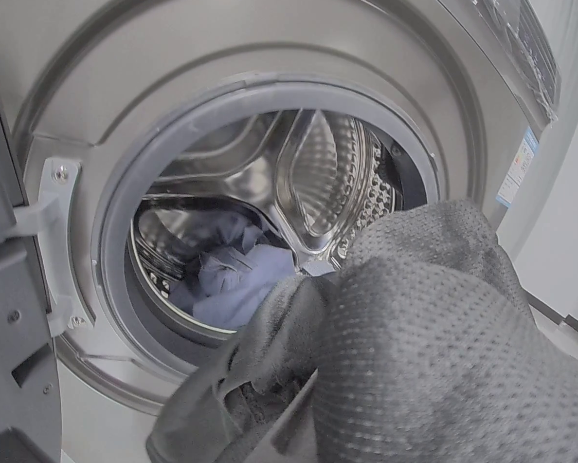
Check if the spot at column 440, row 101 is closer to camera than the spot at column 298, row 264. (yes/no)

yes

Please identify which of the spot at column 158, row 166 and the spot at column 550, row 325 is nearest the camera.

the spot at column 158, row 166

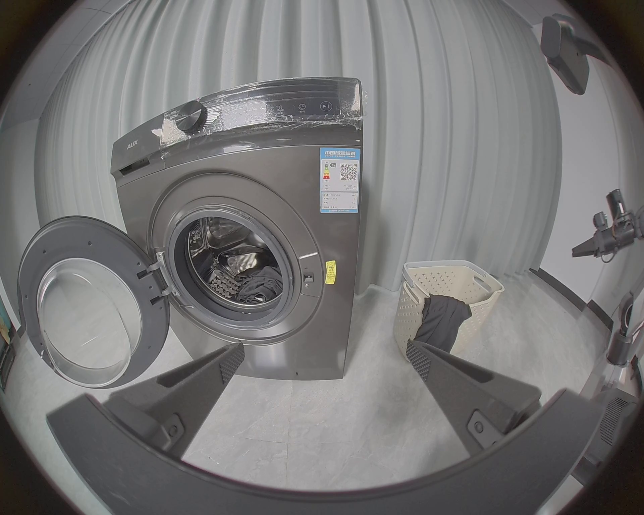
Check if the spot at column 307, row 334 is closer to camera than the spot at column 184, row 132. (yes/no)

no

Please identify which of the spot at column 305, row 167 and the spot at column 365, row 299 is nearest the camera.

the spot at column 305, row 167

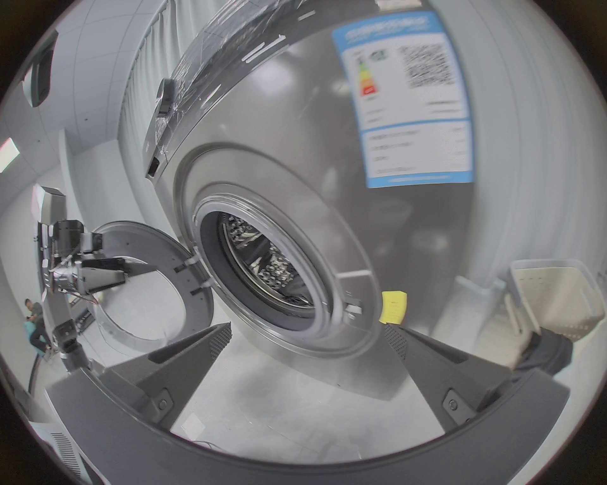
Check if the spot at column 374, row 300 is closer to camera than the spot at column 259, row 339. (yes/no)

yes

Please identify which of the spot at column 232, row 299 and the spot at column 318, row 258 is nearest the camera.

the spot at column 318, row 258

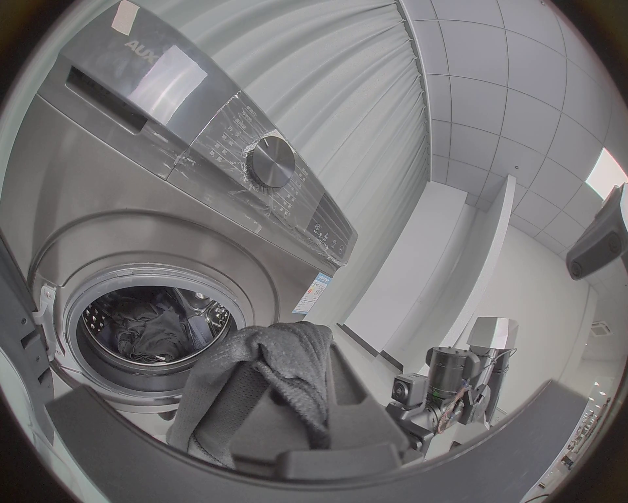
Check if the spot at column 216, row 229 is closer to camera than the spot at column 432, row 191. (yes/no)

yes

Please identify which of the spot at column 447, row 278 and the spot at column 360, row 131 is nearest the camera.

the spot at column 360, row 131

